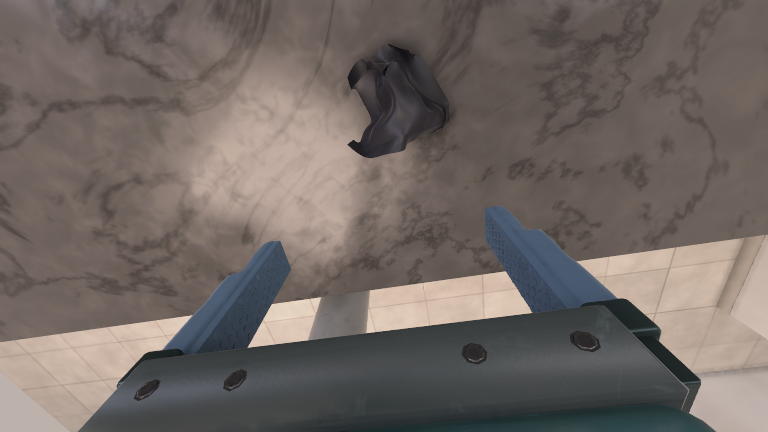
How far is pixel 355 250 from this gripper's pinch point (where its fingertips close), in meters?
0.287

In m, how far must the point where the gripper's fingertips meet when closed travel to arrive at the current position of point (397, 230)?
0.266

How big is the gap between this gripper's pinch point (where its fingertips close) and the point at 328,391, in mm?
102

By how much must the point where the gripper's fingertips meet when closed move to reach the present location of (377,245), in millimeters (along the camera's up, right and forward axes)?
(-32, -9, 276)

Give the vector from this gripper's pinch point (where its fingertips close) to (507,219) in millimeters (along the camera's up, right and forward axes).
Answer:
(12, 57, -26)

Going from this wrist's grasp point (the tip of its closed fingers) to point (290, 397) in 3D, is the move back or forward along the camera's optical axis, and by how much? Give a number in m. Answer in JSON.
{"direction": "back", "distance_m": 0.099}

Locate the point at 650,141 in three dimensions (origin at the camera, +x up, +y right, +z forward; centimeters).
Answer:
(9.7, 34.5, 35.7)

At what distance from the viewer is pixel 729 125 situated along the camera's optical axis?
1.141 feet

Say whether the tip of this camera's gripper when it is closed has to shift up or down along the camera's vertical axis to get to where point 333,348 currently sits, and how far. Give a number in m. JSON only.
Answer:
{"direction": "down", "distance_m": 0.016}

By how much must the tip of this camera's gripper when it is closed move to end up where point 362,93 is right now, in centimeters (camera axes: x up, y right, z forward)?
(16.1, -2.5, 18.0)

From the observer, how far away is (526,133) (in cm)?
35.5

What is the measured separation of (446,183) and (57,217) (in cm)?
58.0

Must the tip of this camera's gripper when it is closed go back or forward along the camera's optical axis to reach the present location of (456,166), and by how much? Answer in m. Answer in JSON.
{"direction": "forward", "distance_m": 0.222}

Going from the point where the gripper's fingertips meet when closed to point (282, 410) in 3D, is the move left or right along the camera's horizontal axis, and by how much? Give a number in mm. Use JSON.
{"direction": "left", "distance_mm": 18}

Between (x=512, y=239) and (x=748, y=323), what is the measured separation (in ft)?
7.019

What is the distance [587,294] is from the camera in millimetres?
78

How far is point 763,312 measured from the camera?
1.254 metres

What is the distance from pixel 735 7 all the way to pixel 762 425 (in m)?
2.309

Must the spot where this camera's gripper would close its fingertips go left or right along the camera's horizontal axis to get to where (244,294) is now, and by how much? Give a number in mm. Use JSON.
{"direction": "left", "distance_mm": 57}

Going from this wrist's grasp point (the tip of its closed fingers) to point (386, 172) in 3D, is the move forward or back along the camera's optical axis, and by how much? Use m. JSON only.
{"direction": "forward", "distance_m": 0.226}
